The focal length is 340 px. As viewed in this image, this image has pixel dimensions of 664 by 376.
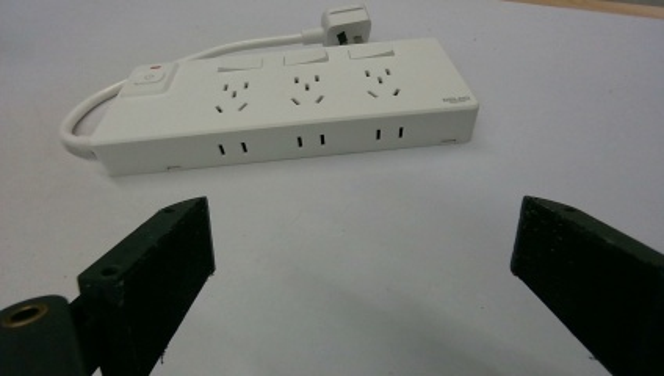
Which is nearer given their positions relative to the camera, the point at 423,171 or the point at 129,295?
the point at 129,295

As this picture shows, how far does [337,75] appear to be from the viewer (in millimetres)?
209

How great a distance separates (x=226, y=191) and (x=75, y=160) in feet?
0.350

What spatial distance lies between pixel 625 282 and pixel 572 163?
0.459 feet

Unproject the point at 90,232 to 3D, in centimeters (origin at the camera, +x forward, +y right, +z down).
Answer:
(16.9, -12.1, 2.3)

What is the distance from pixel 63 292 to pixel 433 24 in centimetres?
32.7

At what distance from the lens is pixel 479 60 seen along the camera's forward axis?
0.260 meters

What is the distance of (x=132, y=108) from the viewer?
19.9 cm

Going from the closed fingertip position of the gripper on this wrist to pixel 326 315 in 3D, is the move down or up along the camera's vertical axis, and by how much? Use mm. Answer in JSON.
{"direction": "down", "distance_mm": 44}

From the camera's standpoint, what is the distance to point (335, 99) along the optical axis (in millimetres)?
192

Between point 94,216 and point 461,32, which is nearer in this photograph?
point 94,216

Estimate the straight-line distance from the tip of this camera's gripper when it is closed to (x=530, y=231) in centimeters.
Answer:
5.0

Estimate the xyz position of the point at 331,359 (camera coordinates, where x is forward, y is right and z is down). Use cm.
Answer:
(12.3, 0.0, 6.2)

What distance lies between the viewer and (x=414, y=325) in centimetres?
12.9

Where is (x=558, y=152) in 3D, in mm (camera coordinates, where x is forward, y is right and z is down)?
(187, 125, -19)

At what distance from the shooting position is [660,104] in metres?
0.211

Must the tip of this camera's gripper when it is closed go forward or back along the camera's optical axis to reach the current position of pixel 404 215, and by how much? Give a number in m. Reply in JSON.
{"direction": "forward", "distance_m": 0.052}

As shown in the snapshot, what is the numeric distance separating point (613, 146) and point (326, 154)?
15.9cm

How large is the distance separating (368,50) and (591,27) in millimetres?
210

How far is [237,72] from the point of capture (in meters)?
0.219

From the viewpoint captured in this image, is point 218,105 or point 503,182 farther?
point 218,105

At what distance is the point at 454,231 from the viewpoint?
0.157 m

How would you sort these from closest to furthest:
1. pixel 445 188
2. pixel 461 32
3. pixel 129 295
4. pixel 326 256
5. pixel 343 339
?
pixel 129 295 → pixel 343 339 → pixel 326 256 → pixel 445 188 → pixel 461 32

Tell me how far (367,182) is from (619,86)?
190mm

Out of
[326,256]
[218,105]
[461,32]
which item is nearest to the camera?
[326,256]

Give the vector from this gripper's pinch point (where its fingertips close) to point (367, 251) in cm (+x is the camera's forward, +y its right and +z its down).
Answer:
(4.0, 0.7, 2.2)

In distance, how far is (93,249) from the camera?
16.2 centimetres
